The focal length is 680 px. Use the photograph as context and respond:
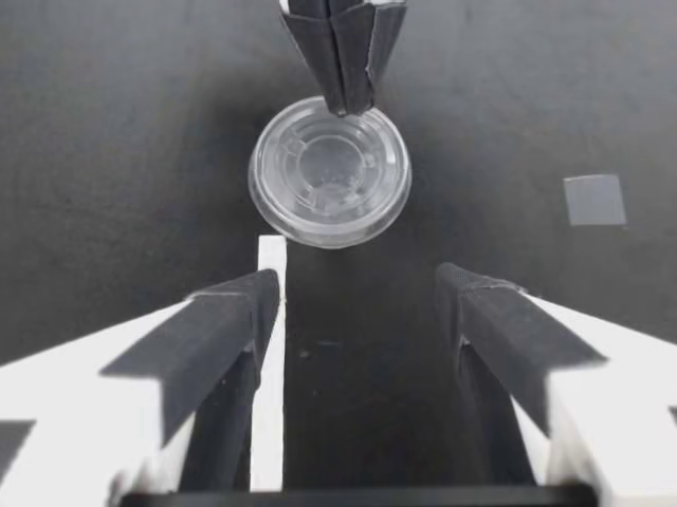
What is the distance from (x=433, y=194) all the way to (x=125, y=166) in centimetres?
10.2

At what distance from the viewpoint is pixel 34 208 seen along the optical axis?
217 mm

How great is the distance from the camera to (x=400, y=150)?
0.213 metres

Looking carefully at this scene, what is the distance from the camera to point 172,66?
0.236 m

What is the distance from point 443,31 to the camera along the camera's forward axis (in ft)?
0.797

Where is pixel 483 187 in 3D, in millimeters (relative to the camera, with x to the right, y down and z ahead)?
(41, -20, 221)

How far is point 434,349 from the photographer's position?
0.661 feet

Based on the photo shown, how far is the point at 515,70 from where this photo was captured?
0.779ft

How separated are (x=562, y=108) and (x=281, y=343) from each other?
0.408ft

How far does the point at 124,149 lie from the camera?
22.4 cm

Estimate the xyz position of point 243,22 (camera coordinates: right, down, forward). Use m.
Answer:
(-0.042, -0.082, 0.243)

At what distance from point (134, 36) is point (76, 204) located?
0.220 feet

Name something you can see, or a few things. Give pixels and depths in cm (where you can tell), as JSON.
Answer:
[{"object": "strip", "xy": [270, 350]}, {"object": "cup", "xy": [330, 170], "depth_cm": 21.6}]

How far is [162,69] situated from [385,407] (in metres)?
0.139

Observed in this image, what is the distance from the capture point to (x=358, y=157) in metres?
0.217
